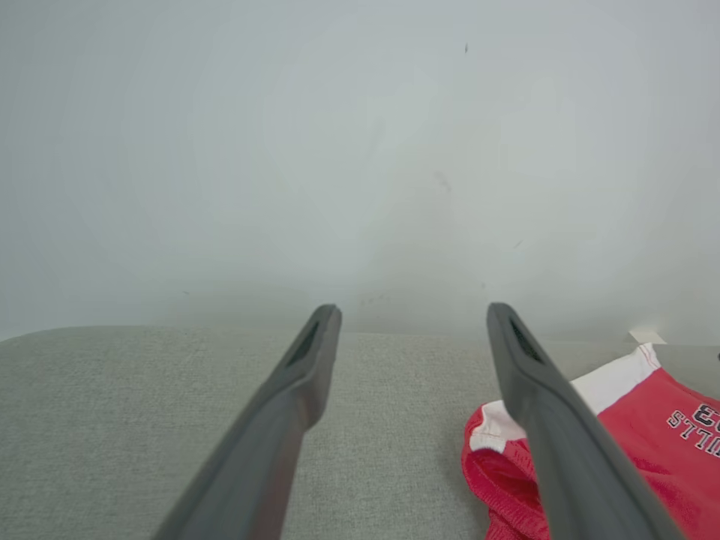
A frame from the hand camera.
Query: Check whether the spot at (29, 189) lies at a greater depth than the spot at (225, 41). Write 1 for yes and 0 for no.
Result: 1
